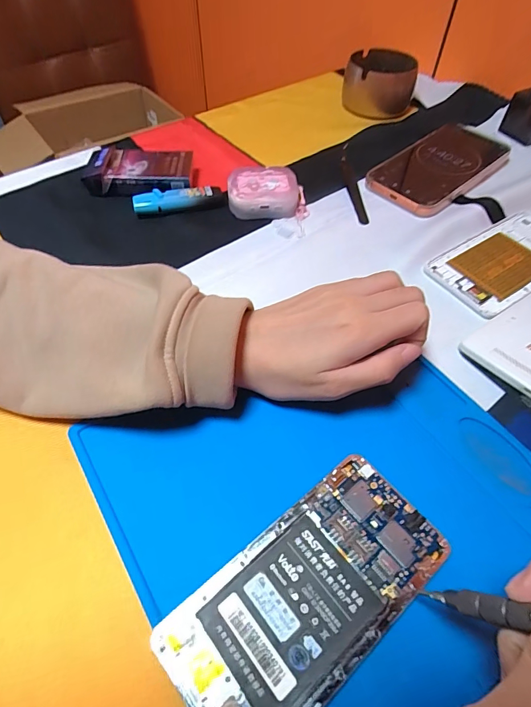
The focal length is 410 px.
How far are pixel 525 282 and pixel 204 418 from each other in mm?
281

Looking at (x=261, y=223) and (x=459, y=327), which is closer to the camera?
(x=459, y=327)

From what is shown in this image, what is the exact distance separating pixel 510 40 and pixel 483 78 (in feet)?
0.20

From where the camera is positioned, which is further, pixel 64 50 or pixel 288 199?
pixel 64 50

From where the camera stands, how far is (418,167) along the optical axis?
1.410 ft

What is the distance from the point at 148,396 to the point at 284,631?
134 millimetres

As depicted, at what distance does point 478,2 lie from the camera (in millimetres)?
498

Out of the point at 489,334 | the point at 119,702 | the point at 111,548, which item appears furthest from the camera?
the point at 489,334

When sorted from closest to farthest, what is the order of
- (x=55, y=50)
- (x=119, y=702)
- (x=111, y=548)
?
(x=119, y=702)
(x=111, y=548)
(x=55, y=50)

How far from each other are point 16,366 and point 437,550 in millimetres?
260

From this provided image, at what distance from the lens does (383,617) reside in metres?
0.20

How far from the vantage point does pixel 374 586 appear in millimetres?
204

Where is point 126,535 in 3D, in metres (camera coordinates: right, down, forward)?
(-0.075, 0.098, 0.221)

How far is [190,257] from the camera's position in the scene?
0.35 metres

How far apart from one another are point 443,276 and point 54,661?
0.35 meters

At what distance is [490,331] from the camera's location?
0.30 meters

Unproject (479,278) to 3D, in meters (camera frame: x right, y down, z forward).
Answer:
(0.176, -0.062, 0.339)

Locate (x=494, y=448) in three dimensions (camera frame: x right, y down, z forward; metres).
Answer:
(0.142, 0.059, 0.256)

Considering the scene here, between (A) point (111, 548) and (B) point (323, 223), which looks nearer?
(A) point (111, 548)

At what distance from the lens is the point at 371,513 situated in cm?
22.4

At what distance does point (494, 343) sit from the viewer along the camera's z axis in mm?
292

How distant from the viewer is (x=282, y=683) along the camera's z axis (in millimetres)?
182

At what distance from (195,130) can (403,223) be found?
276mm
